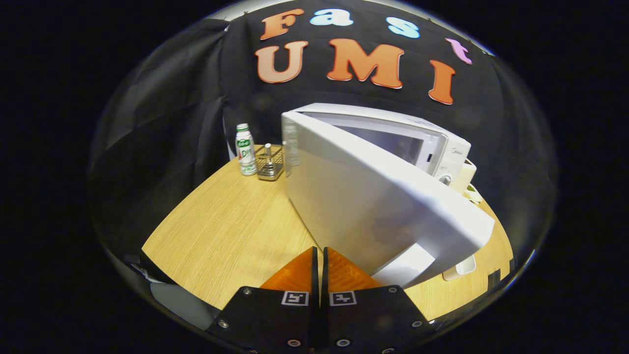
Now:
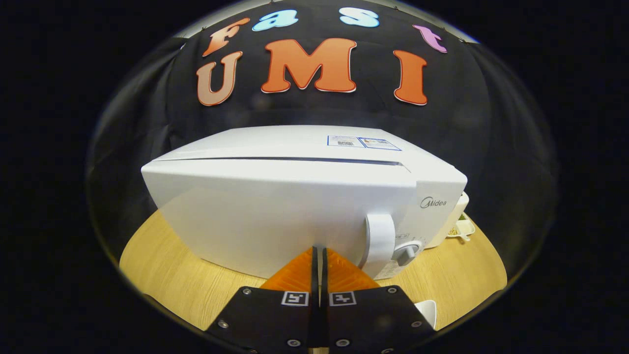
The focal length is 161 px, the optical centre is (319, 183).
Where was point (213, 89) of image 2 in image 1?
[277, 69]
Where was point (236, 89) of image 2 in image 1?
[301, 72]
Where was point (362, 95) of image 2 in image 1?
[405, 92]
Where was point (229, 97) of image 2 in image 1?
[295, 77]
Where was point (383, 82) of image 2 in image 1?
[420, 84]
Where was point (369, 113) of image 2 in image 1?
[409, 106]
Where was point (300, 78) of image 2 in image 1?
[360, 73]
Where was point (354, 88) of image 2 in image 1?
[400, 86]
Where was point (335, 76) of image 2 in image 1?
[387, 75]
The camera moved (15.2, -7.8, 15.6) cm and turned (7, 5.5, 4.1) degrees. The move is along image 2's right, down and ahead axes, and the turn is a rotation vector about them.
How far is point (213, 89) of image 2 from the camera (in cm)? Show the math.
Same point in image 1: (277, 69)
Lens distortion: too large to triangulate
Depth by eye ~ 46.4 cm
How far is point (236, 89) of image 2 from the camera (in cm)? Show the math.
Same point in image 1: (301, 72)
Lens distortion: too large to triangulate
Depth by eye ~ 46.6 cm
